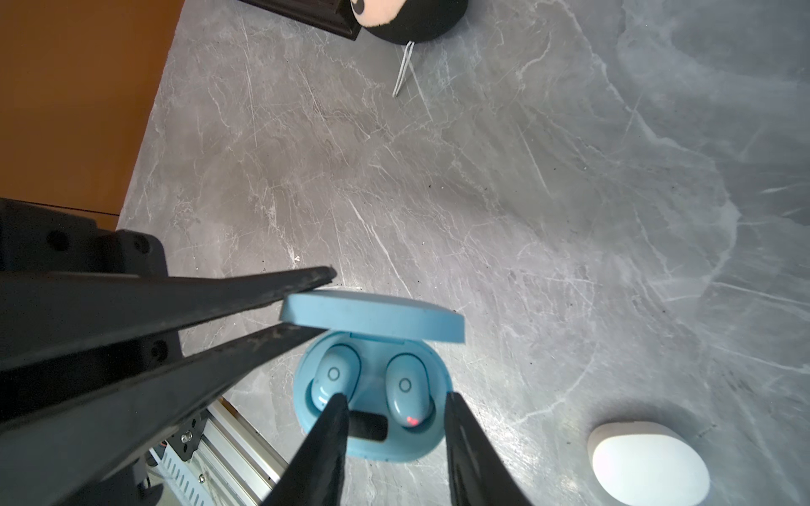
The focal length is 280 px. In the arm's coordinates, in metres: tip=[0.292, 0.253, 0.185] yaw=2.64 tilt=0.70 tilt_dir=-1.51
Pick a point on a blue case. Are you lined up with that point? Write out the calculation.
Blue case: at (395, 451)
Spot straight below the gripper: (394, 404)
Offset right in the image ≈ -0.002 m
Offset up in the image ≈ -0.016 m
Image right, in the arm's axes = (cos(yaw), sin(yaw)) = (cos(2.64), sin(2.64)) = (-0.877, 0.481)
Image up, in the arm's axes = (-sin(yaw), cos(yaw)) = (-0.481, -0.877)
Move = offset right × image right + offset up × image up = -0.002 × (-0.877, 0.481) + (-0.016) × (-0.481, -0.877) = (0.009, 0.013) m
Goal = tip + move = (0.292, 0.253) + (0.009, 0.013) = (0.301, 0.266) m
Distance to move = √(0.009² + 0.013²) = 0.016 m
Lined up (within 0.02 m)? 0.016 < 0.02, so yes
